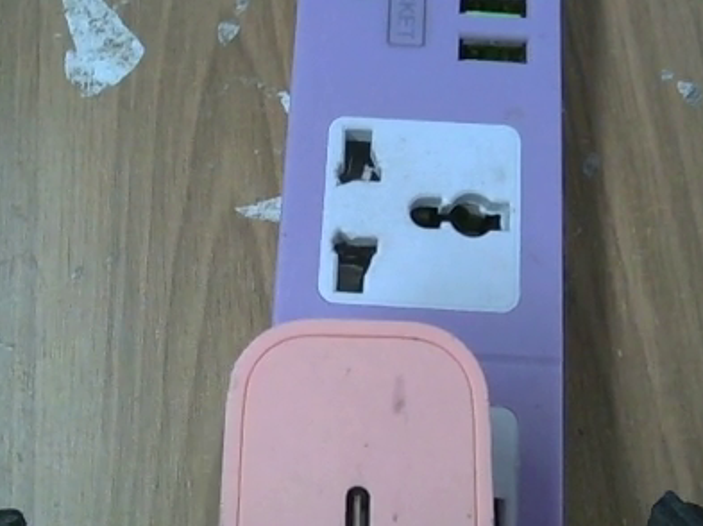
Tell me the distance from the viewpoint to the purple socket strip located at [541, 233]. I'd estimate 12.1 cm.
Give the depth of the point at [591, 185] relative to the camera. 15.5 cm from the camera.
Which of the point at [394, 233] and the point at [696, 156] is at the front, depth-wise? It's the point at [394, 233].
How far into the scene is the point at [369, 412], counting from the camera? Close to 7.1 cm.
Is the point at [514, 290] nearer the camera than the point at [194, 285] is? yes
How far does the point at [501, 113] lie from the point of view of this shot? I'd say 12.6 cm.
